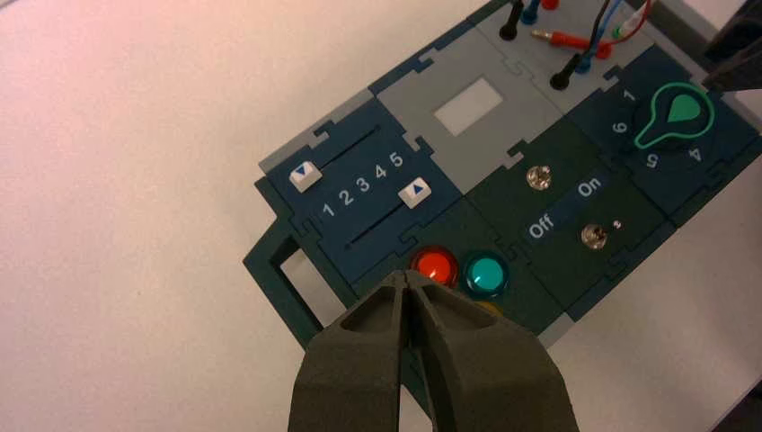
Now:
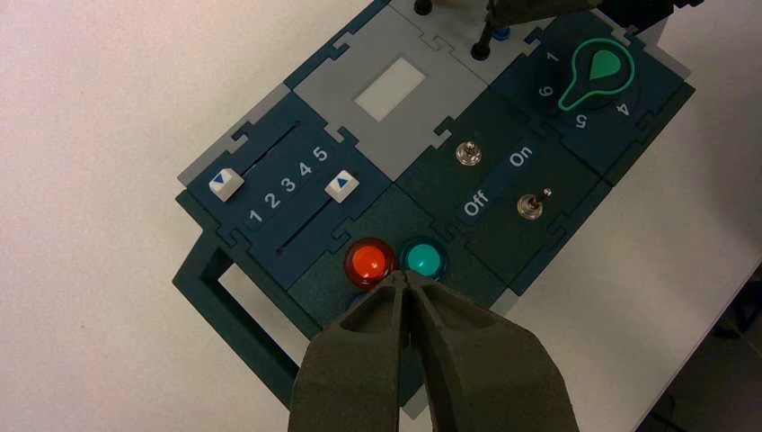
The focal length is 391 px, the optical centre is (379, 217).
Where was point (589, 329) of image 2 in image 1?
[628, 367]
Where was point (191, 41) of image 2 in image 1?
[273, 38]
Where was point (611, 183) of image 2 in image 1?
[676, 224]
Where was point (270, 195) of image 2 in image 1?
[345, 192]
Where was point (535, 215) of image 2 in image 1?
[598, 245]
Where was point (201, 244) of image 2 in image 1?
[274, 229]
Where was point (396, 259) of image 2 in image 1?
[460, 270]
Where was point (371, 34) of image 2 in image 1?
[456, 53]
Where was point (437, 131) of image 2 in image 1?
[510, 152]
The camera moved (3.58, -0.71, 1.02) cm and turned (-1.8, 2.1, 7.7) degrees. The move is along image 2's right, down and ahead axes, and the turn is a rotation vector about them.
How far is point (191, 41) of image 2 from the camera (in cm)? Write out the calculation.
In image 1: (273, 38)
Lens distortion: small
Corrected for the turn = (273, 38) rotated by (1.8, -2.1, -7.7) degrees = (231, 38)
Disparity in x = 231 - 191 = 40 px
Pixels from centre = 231 - 379 = -148 px
Depth = (focal length * move right - pixels from centre * move ahead) / disparity = (391 * 3.58 - (-148) * 1.02) / 40 = (1399.78 - (-150.96)) / 40 = 1550.74 / 40 = 38.8 cm
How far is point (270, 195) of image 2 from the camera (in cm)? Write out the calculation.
In image 1: (345, 192)
Lens distortion: small
Corrected for the turn = (345, 192) rotated by (1.8, -2.1, -7.7) degrees = (327, 185)
Disparity in x = 327 - 270 = 57 px
Pixels from centre = 327 - 379 = -52 px
Depth = (focal length * move right - pixels from centre * move ahead) / disparity = (391 * 3.58 - (-52) * 1.02) / 57 = (1399.78 - (-53.04)) / 57 = 1452.82 / 57 = 25.5 cm
